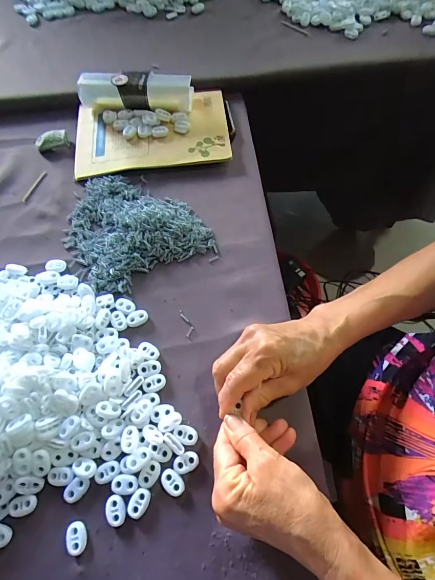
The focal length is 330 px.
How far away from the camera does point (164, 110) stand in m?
0.458

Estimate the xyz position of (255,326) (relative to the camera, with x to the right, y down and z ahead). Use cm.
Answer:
(3.3, 3.2, 27.9)

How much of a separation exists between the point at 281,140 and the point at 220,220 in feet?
1.009

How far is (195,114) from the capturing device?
0.466 m

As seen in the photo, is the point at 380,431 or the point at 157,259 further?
the point at 157,259

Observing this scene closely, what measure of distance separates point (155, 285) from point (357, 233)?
0.818 meters

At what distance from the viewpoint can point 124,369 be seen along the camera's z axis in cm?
31.4

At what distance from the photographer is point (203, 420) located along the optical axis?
0.301 metres

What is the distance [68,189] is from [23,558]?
1.284 ft

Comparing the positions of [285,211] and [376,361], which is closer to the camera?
[376,361]

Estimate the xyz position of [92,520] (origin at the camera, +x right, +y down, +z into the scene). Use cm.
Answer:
(-10.4, 19.3, 27.2)

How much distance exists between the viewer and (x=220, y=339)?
0.332 meters

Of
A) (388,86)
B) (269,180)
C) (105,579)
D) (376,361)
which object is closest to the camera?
(105,579)

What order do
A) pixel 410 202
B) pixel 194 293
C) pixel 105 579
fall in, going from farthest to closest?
pixel 410 202 > pixel 194 293 > pixel 105 579

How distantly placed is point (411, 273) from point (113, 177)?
0.363 meters

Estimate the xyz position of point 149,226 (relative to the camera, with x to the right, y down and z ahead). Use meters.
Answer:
(-0.078, -0.073, 0.377)

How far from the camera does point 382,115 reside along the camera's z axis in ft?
1.709

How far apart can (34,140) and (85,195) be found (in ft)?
0.492

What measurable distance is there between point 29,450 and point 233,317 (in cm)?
22.0

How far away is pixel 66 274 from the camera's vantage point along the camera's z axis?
1.216 ft

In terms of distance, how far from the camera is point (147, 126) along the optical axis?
0.450 meters

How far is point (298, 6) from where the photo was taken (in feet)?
1.821

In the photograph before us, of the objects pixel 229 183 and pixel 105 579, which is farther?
pixel 229 183
